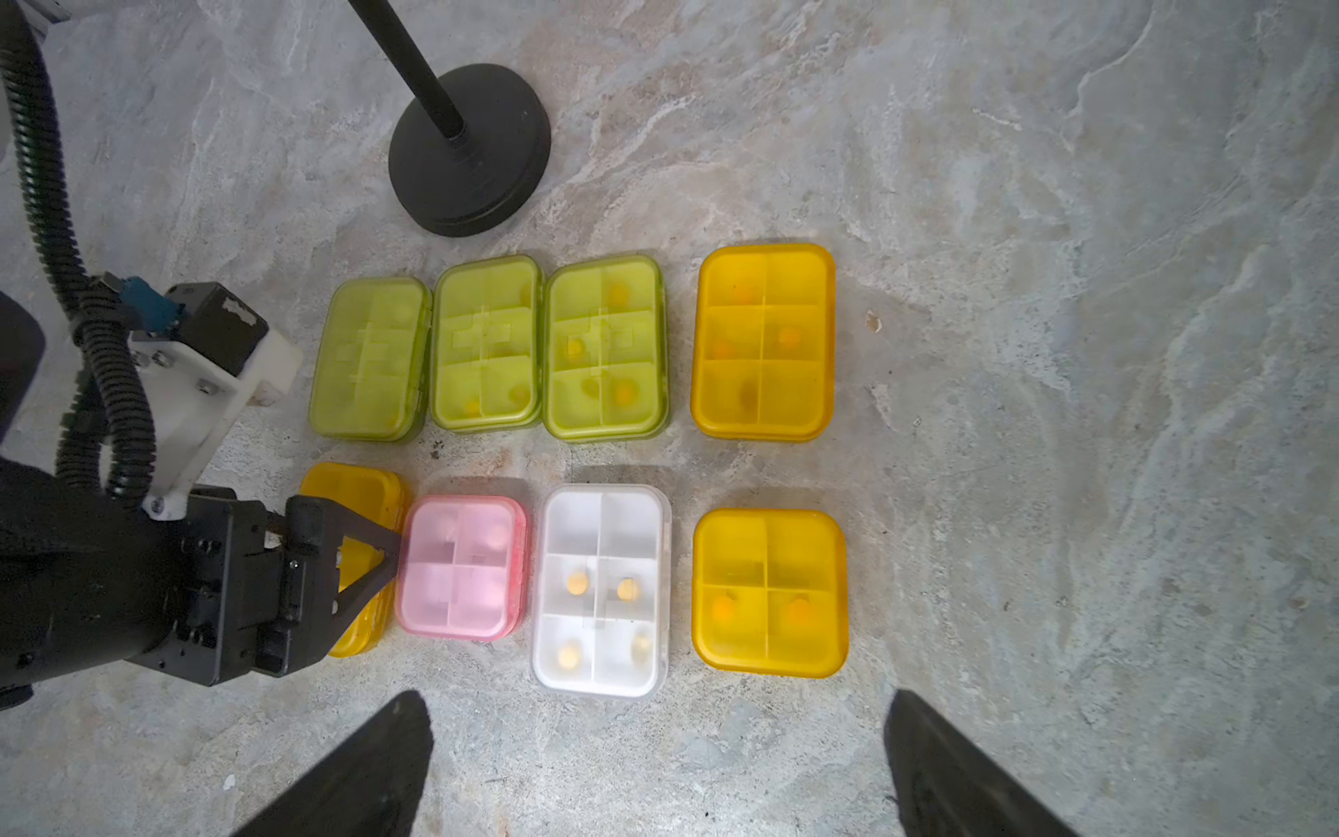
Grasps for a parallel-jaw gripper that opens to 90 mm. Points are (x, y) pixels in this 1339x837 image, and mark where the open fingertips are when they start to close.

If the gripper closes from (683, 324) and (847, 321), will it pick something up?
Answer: Yes

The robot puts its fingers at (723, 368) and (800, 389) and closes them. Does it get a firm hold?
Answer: No

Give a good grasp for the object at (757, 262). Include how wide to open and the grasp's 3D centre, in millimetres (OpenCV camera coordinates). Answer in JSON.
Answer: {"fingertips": [[681, 348], [848, 349]], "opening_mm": 90, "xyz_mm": [63, -49, 260]}

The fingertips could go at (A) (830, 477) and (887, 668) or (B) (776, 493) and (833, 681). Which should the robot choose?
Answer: B

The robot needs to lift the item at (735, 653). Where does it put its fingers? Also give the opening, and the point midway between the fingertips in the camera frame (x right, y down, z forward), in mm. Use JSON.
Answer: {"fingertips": [[753, 495], [777, 686]], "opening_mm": 86, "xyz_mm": [58, 67, 236]}

